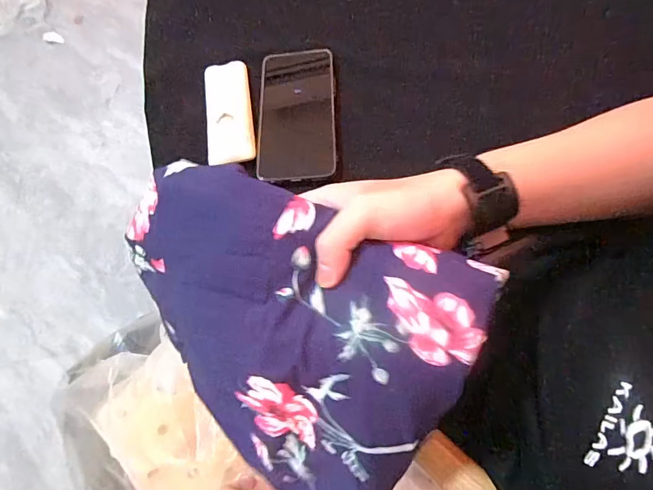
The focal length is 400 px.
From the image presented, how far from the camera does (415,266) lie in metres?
0.251

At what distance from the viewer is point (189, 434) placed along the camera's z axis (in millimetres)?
682

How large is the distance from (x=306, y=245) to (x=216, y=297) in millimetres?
79

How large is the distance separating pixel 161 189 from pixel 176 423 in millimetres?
531

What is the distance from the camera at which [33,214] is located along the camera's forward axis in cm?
134.0

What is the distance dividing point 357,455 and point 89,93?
164.7cm

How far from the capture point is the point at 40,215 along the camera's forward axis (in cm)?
132.4

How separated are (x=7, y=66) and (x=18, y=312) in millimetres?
1004

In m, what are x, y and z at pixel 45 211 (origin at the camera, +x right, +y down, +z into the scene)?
(-0.918, -0.109, 1.321)

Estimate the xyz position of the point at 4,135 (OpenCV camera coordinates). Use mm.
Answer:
(-1111, -379, 1394)

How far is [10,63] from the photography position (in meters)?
1.560

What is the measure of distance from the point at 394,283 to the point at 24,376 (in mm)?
1234

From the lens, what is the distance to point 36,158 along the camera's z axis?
55.00 inches

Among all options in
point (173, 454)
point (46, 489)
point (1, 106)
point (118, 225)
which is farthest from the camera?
point (1, 106)

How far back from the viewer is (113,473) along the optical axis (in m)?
0.677

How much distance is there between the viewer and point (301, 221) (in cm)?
26.6

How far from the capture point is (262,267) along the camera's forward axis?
0.874ft

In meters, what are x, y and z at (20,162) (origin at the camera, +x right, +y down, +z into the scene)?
(-1.047, -0.281, 1.383)

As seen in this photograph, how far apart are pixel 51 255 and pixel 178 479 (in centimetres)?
91.5

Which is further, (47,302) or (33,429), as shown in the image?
(47,302)

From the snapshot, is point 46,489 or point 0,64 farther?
point 0,64

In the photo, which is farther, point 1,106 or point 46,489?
point 1,106

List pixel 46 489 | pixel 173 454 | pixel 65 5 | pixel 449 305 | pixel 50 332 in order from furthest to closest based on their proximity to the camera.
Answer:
pixel 65 5 > pixel 50 332 > pixel 46 489 > pixel 173 454 > pixel 449 305
